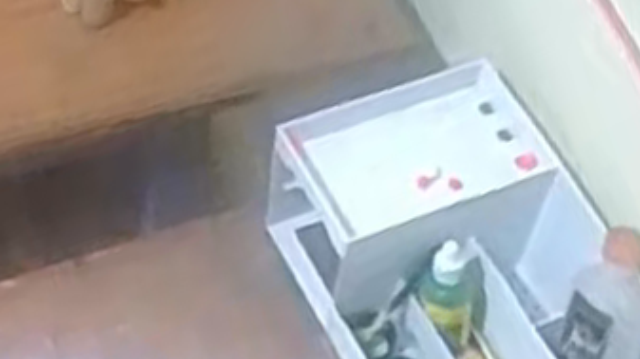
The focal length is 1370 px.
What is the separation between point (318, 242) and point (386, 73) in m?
0.115

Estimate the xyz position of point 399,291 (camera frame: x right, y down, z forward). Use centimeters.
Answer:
(4.7, 6.6, 81.2)

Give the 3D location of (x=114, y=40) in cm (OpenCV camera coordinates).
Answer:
(-12.8, -8.6, 85.2)

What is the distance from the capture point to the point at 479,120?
2.744ft

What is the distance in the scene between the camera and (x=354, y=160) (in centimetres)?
80.2

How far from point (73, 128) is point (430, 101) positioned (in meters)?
0.216

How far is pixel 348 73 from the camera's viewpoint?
853 mm

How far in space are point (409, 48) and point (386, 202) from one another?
14.1cm

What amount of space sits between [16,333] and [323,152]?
216 mm

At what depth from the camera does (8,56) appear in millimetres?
830

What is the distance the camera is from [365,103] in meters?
0.829

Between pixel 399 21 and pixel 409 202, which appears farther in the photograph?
pixel 399 21

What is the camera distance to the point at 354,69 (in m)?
0.867

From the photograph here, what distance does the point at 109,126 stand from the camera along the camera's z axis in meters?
0.816

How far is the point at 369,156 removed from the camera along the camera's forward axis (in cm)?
80.6

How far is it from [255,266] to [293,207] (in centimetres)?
4.4

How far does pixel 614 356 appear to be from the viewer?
2.490ft

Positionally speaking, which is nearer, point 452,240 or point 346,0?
point 452,240

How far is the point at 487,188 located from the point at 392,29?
130mm

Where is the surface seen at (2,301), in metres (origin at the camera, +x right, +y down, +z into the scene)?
(-0.193, 0.074, 0.828)
